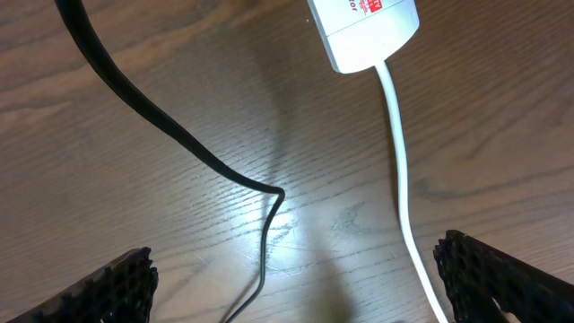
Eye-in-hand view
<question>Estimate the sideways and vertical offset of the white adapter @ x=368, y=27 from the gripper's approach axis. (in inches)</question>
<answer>Right: 2.1 in, up: 2.8 in</answer>
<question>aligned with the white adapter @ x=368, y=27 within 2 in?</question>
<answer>No</answer>
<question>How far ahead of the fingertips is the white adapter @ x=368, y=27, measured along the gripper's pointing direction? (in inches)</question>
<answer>5.5 in</answer>
